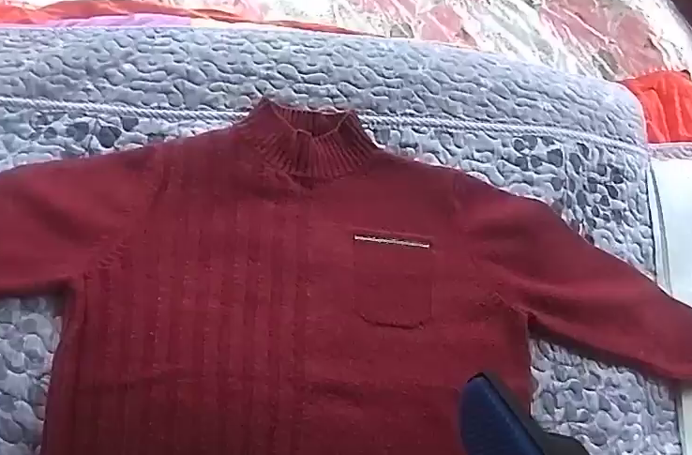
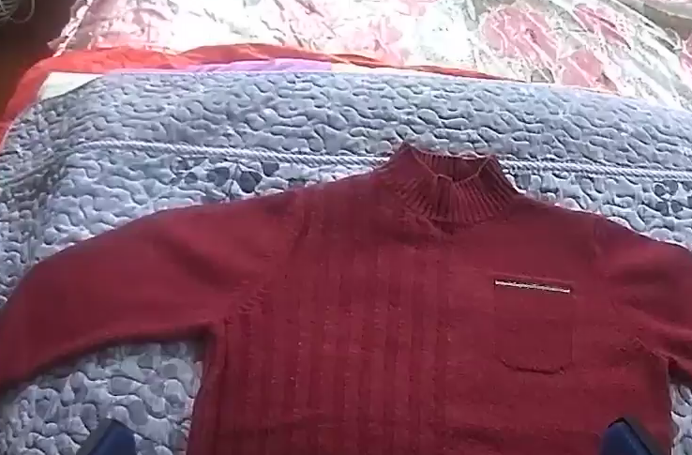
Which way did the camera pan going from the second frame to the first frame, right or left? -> right
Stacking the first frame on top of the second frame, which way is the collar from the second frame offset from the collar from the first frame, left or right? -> right
